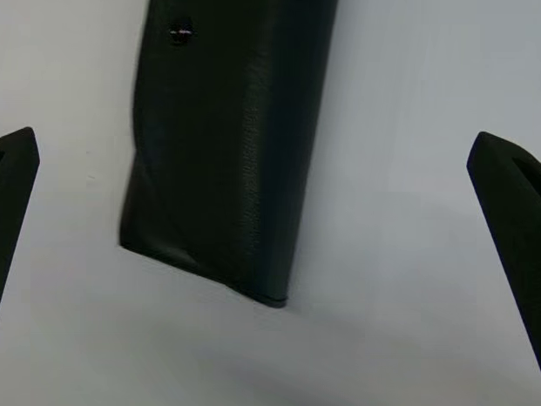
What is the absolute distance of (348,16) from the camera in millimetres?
246

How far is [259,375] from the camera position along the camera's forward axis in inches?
8.98

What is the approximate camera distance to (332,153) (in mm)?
236

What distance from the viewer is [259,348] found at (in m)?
0.230

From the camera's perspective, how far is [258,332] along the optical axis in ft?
0.758

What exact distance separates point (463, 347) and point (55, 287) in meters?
0.173

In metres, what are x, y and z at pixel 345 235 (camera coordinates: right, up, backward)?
(0.029, -0.013, -0.231)

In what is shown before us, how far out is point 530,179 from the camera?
11.8 cm

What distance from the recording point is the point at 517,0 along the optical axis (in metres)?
0.236

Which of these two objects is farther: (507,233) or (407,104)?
(407,104)

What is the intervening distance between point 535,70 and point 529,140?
0.094 feet

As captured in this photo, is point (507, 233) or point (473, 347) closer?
point (507, 233)

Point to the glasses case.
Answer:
[232,92]

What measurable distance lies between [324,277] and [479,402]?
0.068m

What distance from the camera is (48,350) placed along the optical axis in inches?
9.80

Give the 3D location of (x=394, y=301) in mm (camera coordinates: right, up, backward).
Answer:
(45, -37, -222)
